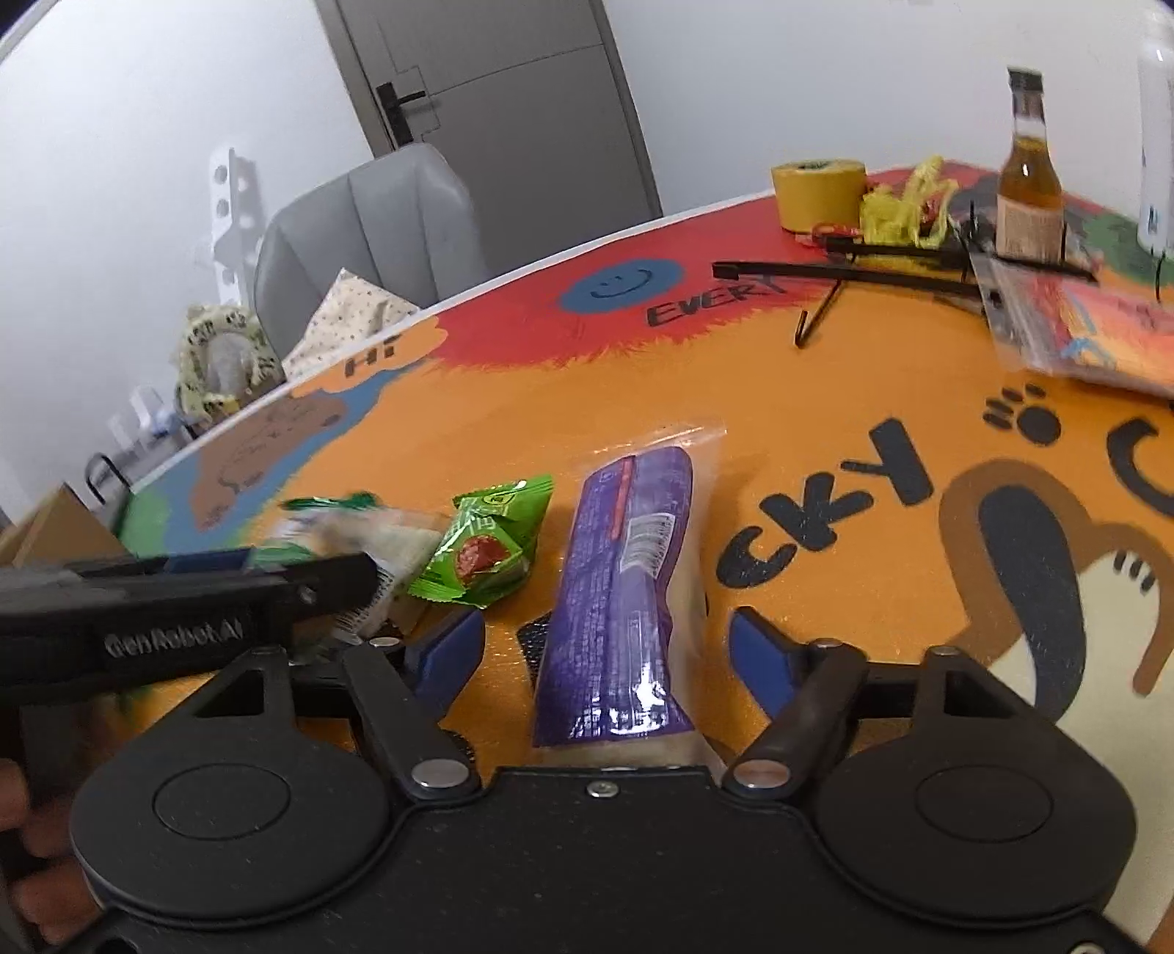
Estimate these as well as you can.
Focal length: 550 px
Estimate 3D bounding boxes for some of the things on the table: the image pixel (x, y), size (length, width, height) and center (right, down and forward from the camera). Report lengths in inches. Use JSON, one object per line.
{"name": "green candy wrapper", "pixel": [486, 552], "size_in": [2.5, 1.1, 1.3], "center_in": [-1.3, 1.1, 8.0]}

